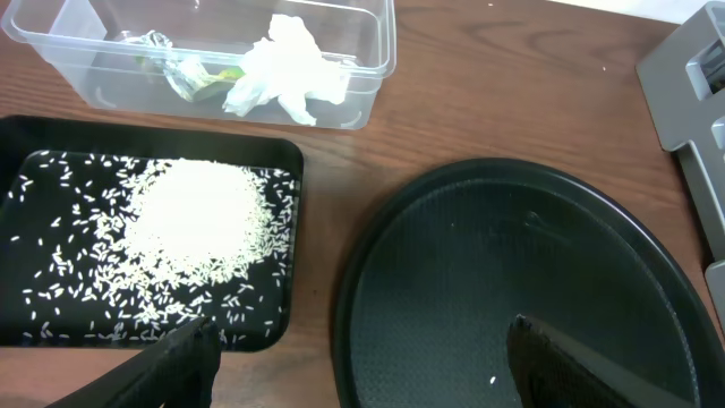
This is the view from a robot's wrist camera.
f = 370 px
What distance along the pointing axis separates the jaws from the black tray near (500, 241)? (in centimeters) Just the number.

24.7

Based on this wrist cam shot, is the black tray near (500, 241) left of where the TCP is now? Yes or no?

no

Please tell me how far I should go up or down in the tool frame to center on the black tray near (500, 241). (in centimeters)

12.5 down

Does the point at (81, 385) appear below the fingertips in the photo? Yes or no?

yes

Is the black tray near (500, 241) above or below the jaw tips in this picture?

above

